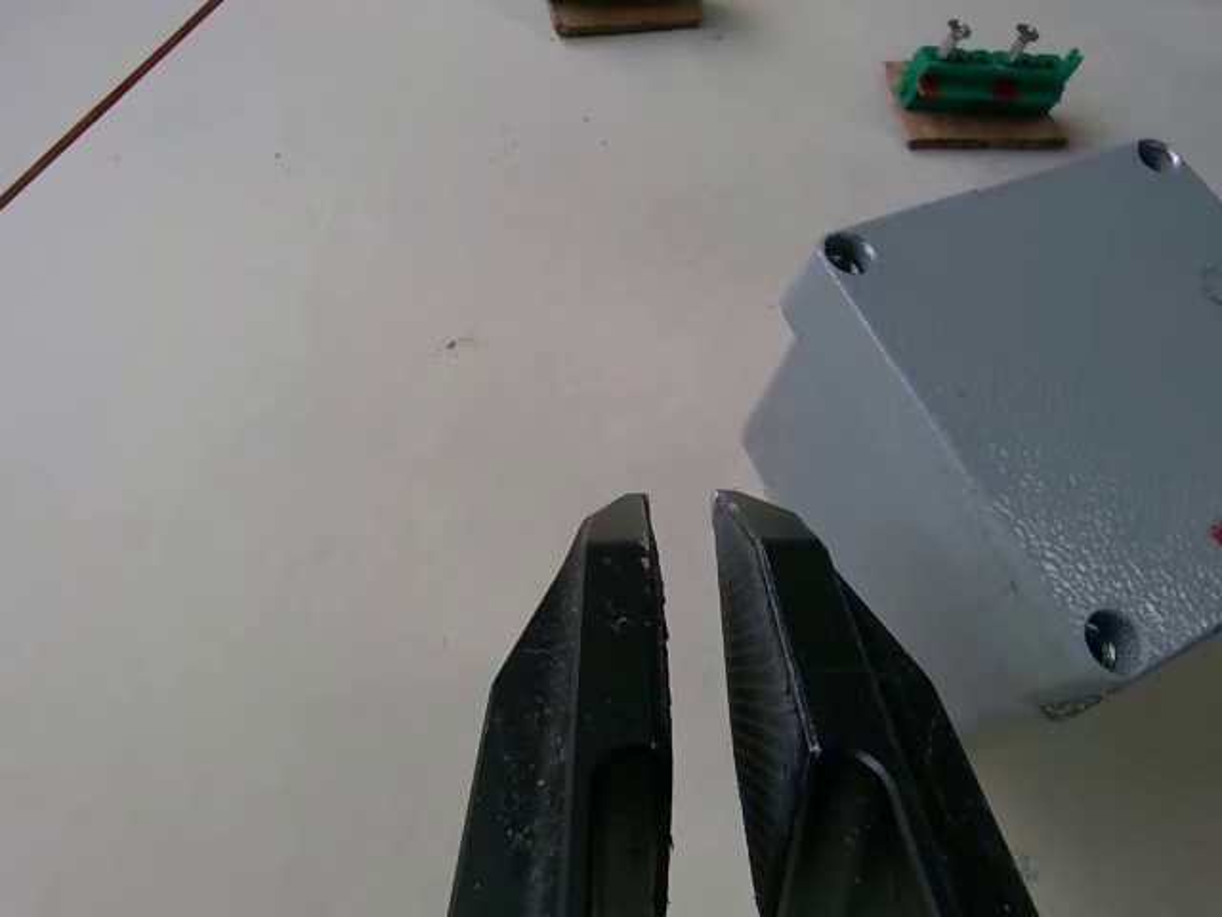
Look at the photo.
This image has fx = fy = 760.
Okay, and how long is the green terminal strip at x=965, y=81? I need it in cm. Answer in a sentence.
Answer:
The length of the green terminal strip at x=965, y=81 is about 4.6cm.
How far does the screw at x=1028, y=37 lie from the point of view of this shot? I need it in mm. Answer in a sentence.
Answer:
The screw at x=1028, y=37 appears at a camera distance of 195mm.
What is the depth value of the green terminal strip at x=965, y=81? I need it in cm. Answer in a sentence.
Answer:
The green terminal strip at x=965, y=81 has a depth from the camera of 20.1cm.
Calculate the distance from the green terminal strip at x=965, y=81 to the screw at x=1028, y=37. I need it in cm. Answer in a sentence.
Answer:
A straight line from the green terminal strip at x=965, y=81 to the screw at x=1028, y=37 would be 1.7cm long.
